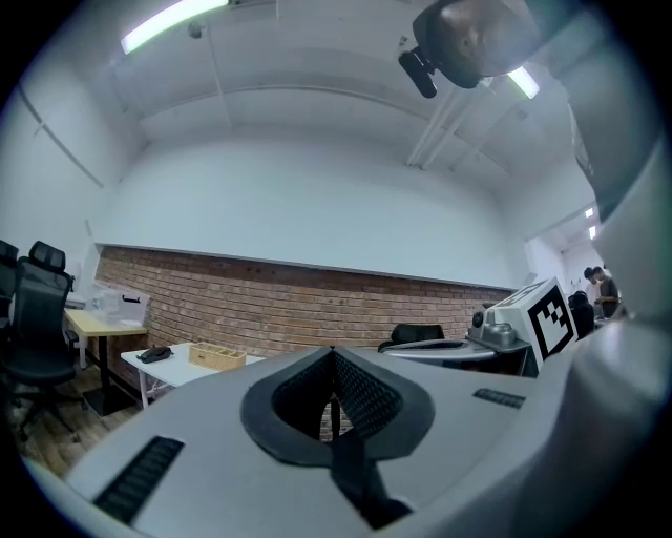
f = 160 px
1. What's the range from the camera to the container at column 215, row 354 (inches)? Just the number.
24.5
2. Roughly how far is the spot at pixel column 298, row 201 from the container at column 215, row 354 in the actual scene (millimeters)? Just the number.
1156
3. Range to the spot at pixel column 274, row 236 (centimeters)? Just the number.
107.3
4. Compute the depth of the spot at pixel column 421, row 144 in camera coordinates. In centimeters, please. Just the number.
125.3
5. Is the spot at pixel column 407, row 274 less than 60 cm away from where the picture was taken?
no
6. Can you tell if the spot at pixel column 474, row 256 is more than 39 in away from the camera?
yes
